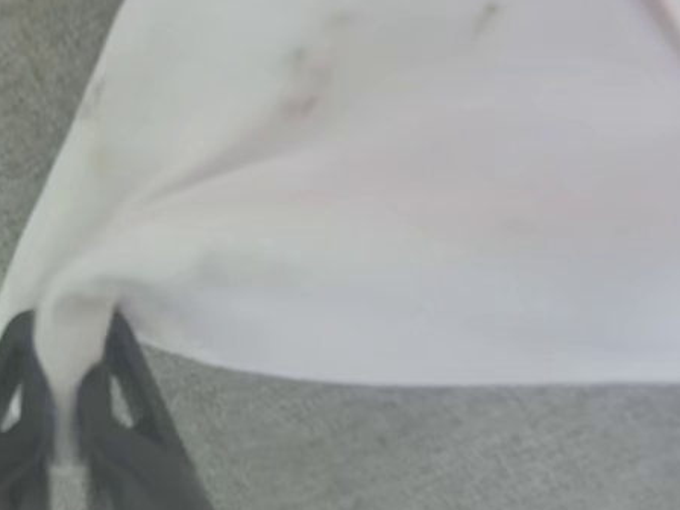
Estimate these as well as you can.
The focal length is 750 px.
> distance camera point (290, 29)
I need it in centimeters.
9.6 cm
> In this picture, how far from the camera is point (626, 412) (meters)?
0.128 m
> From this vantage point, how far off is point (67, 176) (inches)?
3.9 in
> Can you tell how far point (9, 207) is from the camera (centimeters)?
10.1 cm
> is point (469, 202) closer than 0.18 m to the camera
Yes
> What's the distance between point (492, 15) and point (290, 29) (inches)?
1.0 in
